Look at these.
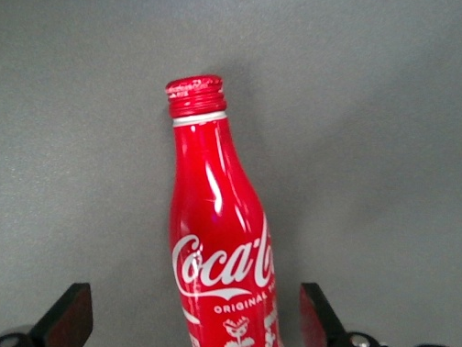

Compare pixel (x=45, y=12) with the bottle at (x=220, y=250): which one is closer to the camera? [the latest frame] the bottle at (x=220, y=250)
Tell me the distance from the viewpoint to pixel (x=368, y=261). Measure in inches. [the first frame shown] 8.6 in
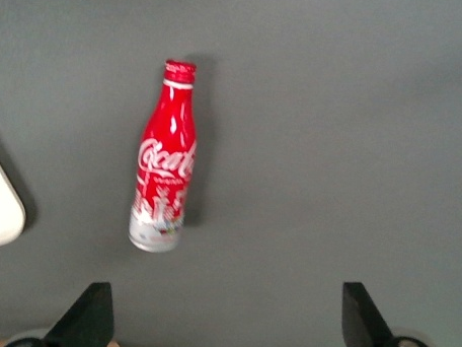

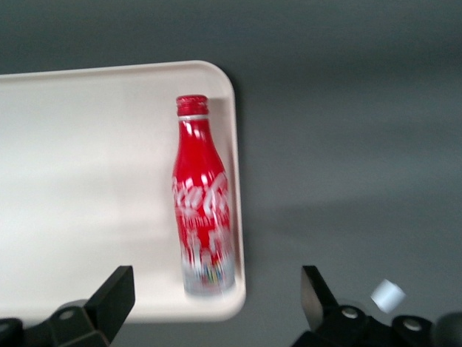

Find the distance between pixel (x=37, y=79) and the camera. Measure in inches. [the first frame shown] 7.4 in
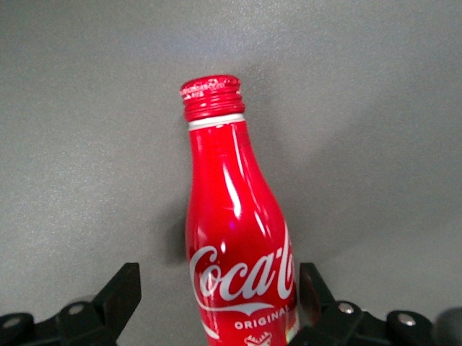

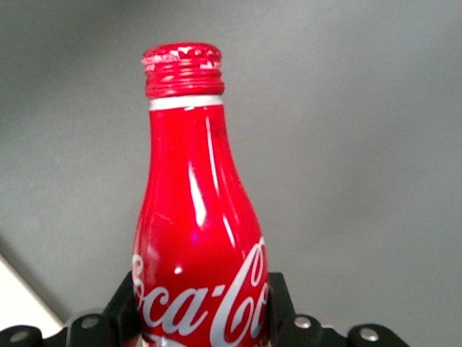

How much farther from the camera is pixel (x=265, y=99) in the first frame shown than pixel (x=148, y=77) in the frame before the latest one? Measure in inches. 1.8 in
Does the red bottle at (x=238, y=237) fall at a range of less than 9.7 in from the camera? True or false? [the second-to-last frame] true
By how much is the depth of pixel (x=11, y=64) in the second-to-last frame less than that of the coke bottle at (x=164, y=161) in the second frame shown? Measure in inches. 8.0 in
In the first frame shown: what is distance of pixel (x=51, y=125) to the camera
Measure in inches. 7.6 in
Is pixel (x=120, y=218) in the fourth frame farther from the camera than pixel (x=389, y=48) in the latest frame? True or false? false
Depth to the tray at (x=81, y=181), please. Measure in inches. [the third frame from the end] 12.0 in
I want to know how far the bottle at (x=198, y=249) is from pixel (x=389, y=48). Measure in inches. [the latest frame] 12.3 in
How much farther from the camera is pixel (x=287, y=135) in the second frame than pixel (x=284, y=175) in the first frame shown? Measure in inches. 7.8 in
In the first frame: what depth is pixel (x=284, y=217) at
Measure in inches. 8.3 in
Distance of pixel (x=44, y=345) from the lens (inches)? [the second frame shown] 4.2 in
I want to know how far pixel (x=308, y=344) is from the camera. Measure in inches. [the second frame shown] 20.3 in
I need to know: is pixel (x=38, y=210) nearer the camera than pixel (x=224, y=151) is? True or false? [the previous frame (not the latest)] false
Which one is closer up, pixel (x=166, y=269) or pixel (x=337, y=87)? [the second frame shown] pixel (x=337, y=87)
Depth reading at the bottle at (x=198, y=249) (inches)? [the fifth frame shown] 4.5 in
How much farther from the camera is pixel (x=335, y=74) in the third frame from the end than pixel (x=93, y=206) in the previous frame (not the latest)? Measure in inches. 4.5 in
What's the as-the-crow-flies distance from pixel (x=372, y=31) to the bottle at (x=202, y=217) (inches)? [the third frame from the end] 9.3 in
